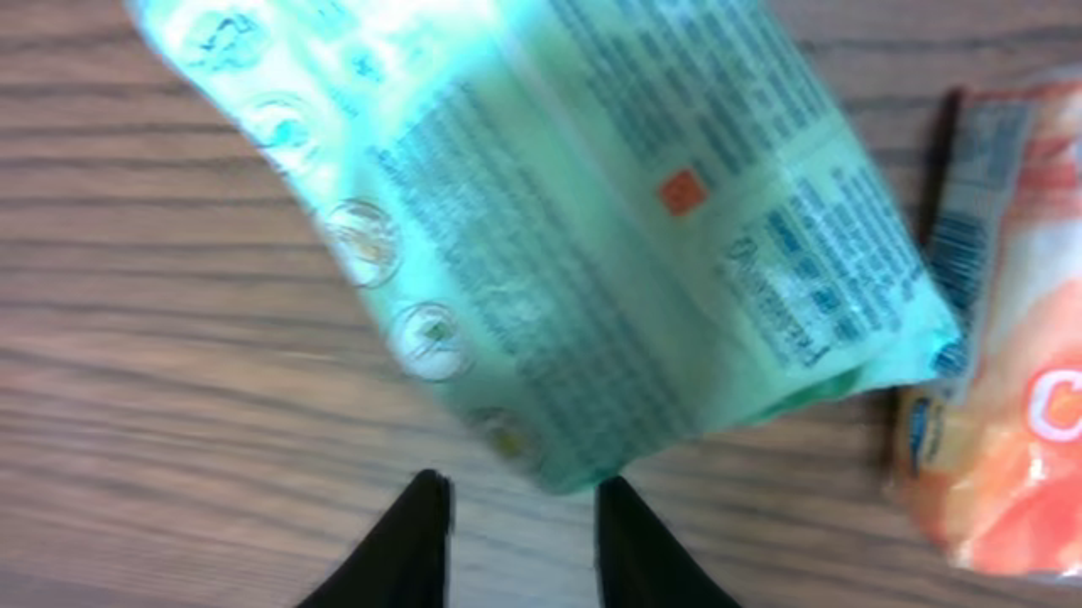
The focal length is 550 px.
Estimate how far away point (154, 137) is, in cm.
10.6
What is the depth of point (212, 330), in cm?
11.6
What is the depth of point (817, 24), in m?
0.09
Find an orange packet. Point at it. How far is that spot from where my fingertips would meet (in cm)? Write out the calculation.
Where the fingertips would meet: pixel (535, 502), depth ≈ 9.5 cm
Orange packet: pixel (989, 429), depth ≈ 8.0 cm
Ahead = object depth - fingertip depth = 8.0 - 9.5 = -1.5 cm
Right of the fingertips ≈ 6.7 cm
Down from the fingertips ≈ -1.6 cm
Total distance = √(ahead² + right² + down²) = √((-1.5)² + 6.7² + (-1.6)²) = 7.0 cm
